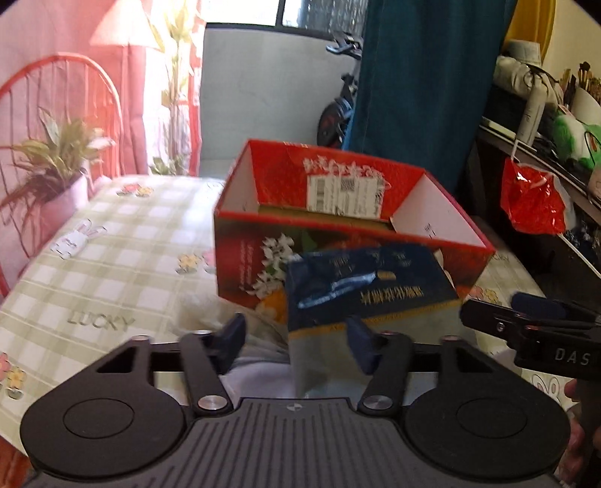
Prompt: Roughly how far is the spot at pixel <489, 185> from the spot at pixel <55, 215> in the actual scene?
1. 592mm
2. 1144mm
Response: 2. 1144mm

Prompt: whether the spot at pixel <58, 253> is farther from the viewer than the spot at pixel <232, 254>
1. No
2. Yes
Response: 2. Yes

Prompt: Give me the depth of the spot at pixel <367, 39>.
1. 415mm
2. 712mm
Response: 1. 415mm

